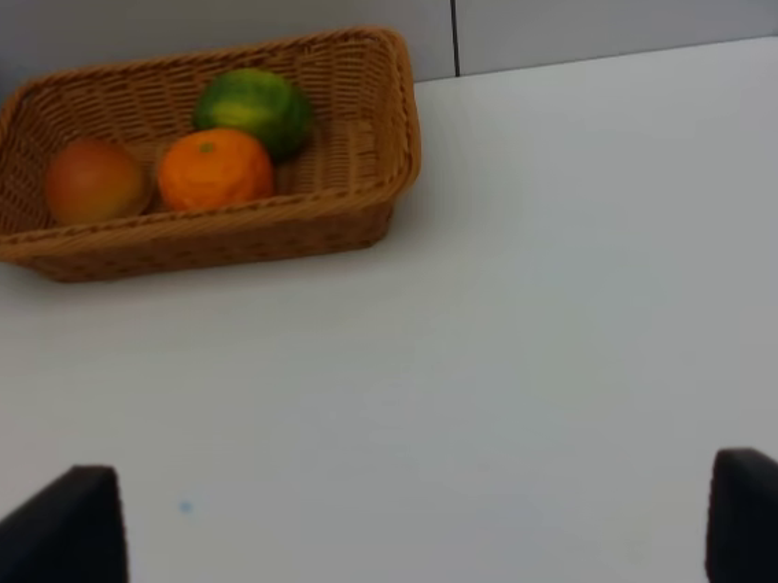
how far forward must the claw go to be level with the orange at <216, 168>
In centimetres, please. Still 41.1 cm.
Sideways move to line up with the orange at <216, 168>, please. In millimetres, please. For the orange at <216, 168>: 110 mm to the left.
